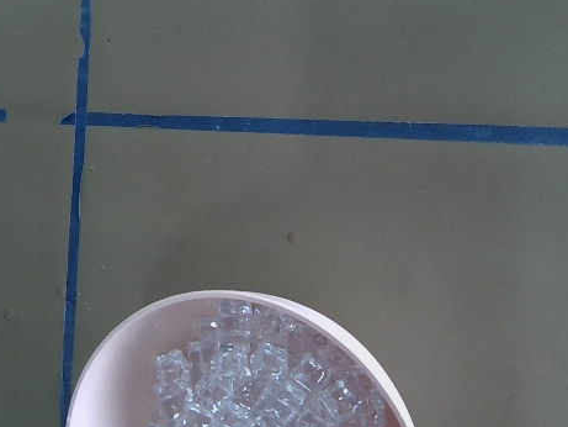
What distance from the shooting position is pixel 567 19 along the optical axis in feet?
1.048

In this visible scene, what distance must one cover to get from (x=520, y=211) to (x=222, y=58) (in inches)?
8.37

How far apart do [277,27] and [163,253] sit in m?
0.175

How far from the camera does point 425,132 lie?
1.136 feet

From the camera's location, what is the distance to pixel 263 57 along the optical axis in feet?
1.233

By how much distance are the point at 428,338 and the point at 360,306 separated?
44 millimetres

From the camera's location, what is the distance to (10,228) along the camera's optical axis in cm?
45.0

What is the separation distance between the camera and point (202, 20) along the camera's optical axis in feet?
1.274

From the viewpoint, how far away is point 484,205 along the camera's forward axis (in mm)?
338

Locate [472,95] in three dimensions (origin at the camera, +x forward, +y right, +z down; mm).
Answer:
(337, 110, -69)

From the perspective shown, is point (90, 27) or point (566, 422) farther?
point (90, 27)

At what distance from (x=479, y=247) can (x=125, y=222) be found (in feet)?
0.802

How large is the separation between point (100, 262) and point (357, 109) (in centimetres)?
22.1

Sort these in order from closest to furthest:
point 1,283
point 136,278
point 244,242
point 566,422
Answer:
point 566,422
point 244,242
point 136,278
point 1,283

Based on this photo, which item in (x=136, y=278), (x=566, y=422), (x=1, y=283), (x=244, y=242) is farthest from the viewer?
(x=1, y=283)

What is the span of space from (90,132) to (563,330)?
1.118 ft

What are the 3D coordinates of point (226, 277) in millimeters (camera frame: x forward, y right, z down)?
(392, -40, 44)

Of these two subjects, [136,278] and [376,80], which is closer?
[376,80]

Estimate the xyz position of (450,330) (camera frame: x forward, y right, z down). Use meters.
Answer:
(0.347, 0.099, 0.070)

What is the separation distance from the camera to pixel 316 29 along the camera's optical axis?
0.364 meters

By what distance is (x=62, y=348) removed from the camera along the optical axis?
0.439 m

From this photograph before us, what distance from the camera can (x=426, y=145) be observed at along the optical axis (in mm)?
346

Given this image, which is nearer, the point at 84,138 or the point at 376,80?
the point at 376,80
